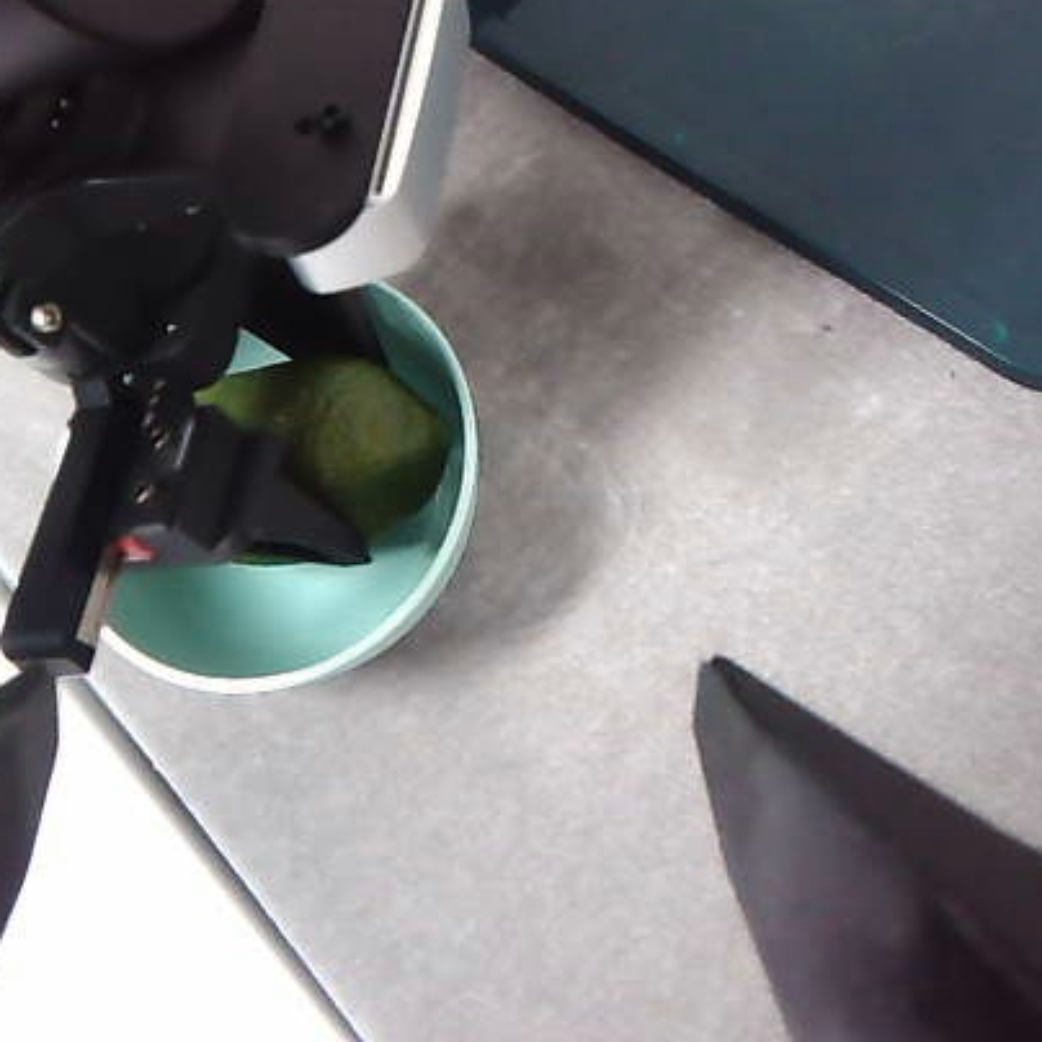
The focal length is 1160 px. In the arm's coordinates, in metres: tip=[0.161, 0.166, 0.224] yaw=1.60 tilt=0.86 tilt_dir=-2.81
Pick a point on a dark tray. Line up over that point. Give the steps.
Dark tray: at (821, 50)
Going straight down, the gripper lands at: (635, 860)
Gap right in the picture ≈ 0.078 m
Gap up in the picture ≈ 0.231 m
Picture right, in the arm's axes = (cos(yaw), sin(yaw)) = (cos(1.60), sin(1.60)) = (-0.029, 1.000)
Picture up, in the arm's axes = (-sin(yaw), cos(yaw)) = (-1.000, -0.029)
Move = gap right * picture right + gap up * picture up = 0.078 * (-0.029, 1.000) + 0.231 * (-1.000, -0.029) = (-0.233, 0.071) m
Goal = tip + move = (0.161, 0.166) + (-0.233, 0.071) = (-0.072, 0.237) m
Distance to move = sqrt((-0.233)^2 + 0.071^2) = 0.244 m
Lined up already (within 0.02 m)? 0.244 >= 0.02, so no
